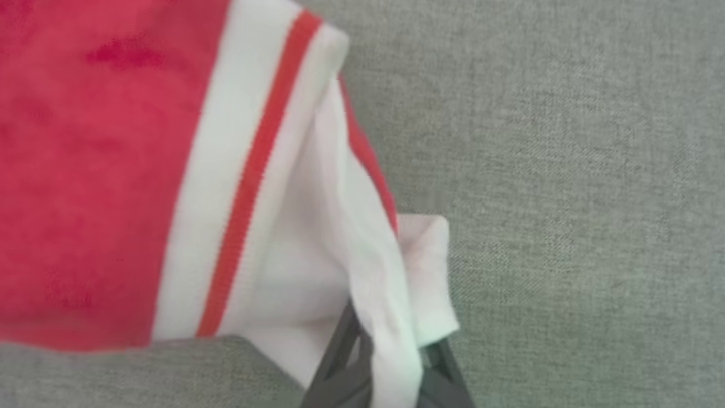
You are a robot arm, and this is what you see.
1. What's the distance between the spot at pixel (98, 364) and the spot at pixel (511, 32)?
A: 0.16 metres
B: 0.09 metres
A
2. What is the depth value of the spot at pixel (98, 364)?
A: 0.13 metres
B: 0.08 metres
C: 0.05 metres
A
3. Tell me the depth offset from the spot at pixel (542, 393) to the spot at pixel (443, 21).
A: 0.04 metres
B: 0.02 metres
B
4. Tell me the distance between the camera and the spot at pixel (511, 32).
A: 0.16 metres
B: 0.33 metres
A
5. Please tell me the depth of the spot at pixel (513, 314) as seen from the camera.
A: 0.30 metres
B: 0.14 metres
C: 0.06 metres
B
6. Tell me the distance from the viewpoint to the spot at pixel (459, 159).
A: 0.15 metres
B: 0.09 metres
A
